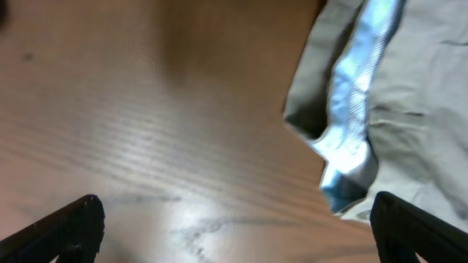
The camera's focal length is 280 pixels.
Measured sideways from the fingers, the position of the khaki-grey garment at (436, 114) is eighteen centimetres right.
